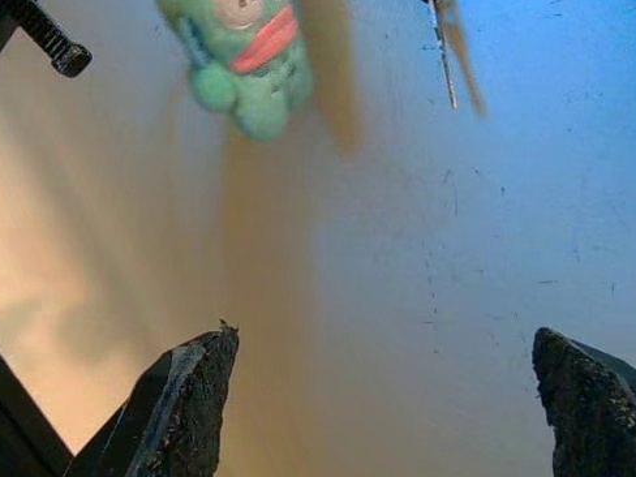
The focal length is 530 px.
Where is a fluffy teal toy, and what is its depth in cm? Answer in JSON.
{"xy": [236, 24], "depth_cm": 24.7}
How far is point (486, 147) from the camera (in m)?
0.234
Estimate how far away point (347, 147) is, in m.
0.297
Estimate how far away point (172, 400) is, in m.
0.082
